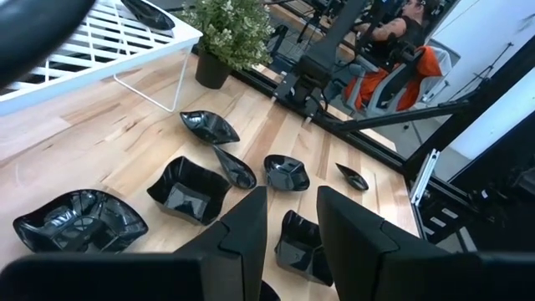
What gripper opening do I need for the glossy black square-edged dish at 188,191 in inches?
=> 4
Which is closer to where the photo was taken from, the black teardrop plate at 355,180 or the glossy black square-edged dish at 188,191?
=> glossy black square-edged dish
